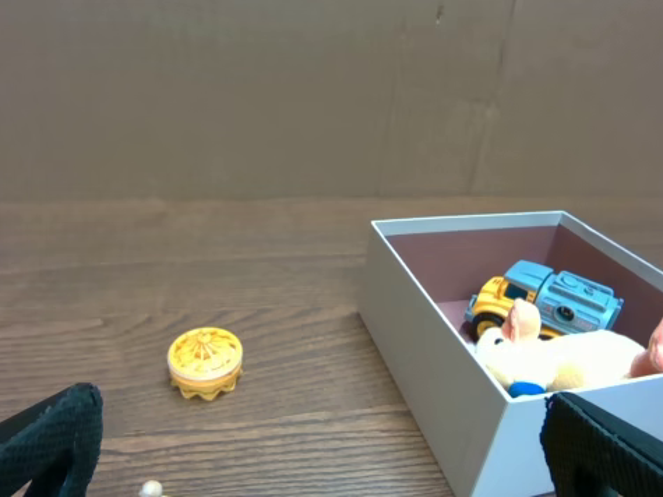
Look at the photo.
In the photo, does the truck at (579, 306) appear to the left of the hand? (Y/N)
N
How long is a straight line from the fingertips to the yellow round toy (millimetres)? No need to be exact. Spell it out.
two hundred thirty-five millimetres
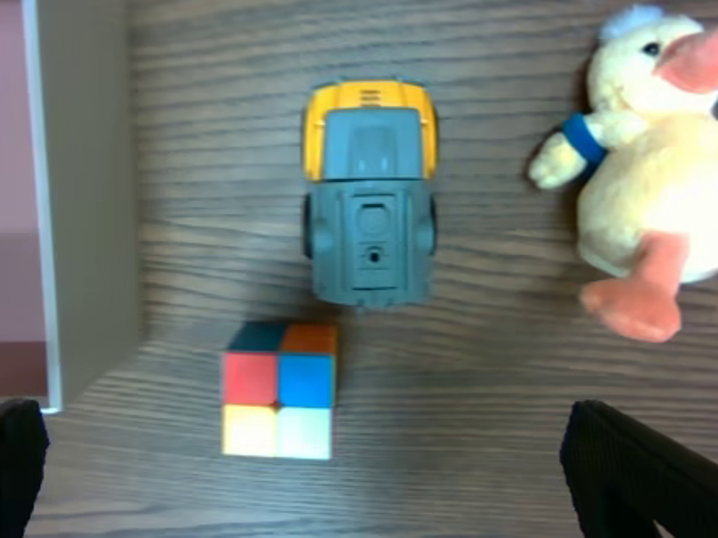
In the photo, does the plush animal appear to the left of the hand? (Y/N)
N
